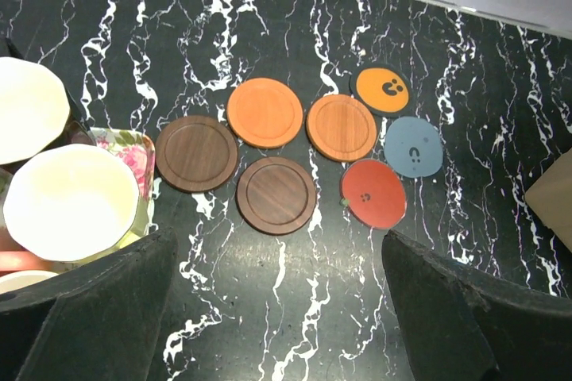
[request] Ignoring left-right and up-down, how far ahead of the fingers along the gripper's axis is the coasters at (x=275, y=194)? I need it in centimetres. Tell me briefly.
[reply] 16.3cm ahead.
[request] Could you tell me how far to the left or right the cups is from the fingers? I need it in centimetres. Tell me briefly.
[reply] About 14.4cm left.
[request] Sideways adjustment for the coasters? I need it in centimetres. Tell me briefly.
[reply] 0.8cm left.
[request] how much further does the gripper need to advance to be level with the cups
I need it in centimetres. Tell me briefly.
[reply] Around 6.2cm to go.
